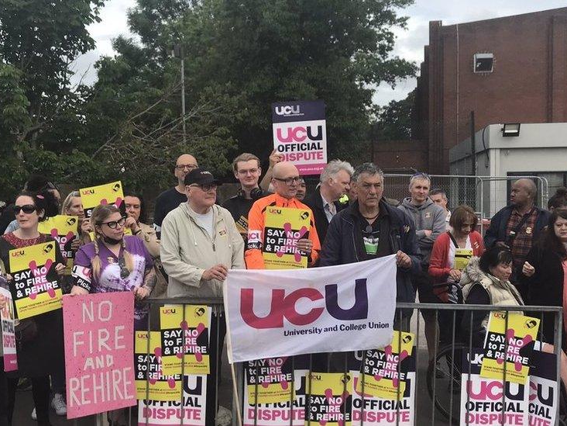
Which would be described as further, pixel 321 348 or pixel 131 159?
pixel 131 159

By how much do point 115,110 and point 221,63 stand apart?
30.3 ft

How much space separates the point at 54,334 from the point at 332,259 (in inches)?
84.0

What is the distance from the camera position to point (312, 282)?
412 centimetres

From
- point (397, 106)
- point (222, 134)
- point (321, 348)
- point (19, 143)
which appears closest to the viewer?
point (321, 348)

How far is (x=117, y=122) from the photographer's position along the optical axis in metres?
19.0

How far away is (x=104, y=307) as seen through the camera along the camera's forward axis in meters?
4.05

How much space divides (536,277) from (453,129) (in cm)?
2904

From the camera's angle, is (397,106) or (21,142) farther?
(397,106)

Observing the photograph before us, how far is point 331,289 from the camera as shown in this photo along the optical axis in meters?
4.16

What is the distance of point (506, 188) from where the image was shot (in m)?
16.3

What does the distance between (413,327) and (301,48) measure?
19.7 meters

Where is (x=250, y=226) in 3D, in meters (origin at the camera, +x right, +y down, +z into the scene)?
(-0.27, 0.11, 4.83)

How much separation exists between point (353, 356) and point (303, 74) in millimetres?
22040

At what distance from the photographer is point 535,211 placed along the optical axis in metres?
5.97

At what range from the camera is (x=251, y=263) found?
485cm

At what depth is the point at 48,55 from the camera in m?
18.0

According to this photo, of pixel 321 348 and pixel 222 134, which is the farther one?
pixel 222 134

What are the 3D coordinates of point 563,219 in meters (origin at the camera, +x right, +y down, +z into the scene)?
(2.43, 0.06, 5.25)

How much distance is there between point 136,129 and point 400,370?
1724 cm

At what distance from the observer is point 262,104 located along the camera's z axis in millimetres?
26066

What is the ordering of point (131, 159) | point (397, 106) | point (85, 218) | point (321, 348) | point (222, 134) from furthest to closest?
point (397, 106) > point (222, 134) > point (131, 159) > point (85, 218) > point (321, 348)

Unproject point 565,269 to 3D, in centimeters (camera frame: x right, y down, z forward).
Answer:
(242, 48, 518)
